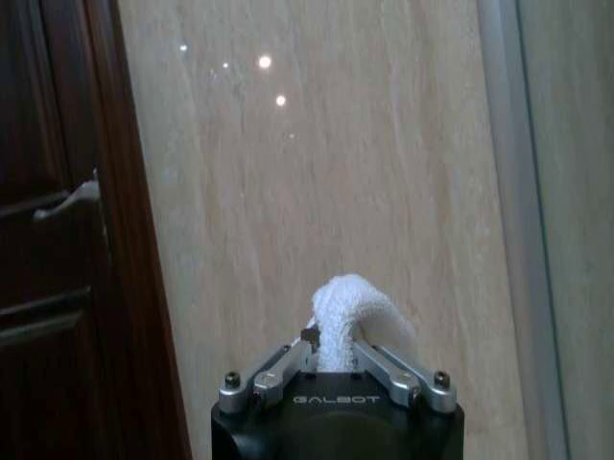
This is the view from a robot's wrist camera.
What's the camera's distance to the surface at (430, 96)?
A: 78.1 cm
B: 43.3 cm
B
Depth estimate for the surface at (443, 20), please.
A: 24.6 cm
B: 43.1 cm
B
Say the depth of the surface at (151, 416).
A: 27.6 cm
B: 44.1 cm
B
How far is the surface at (535, 265) from where the picture was taken?
A: 39.9 cm
B: 14.3 cm
C: 23.9 cm
A
For this image, determine the depth of the surface at (275, 122).
A: 73.8 cm
B: 123.9 cm
C: 43.9 cm
C
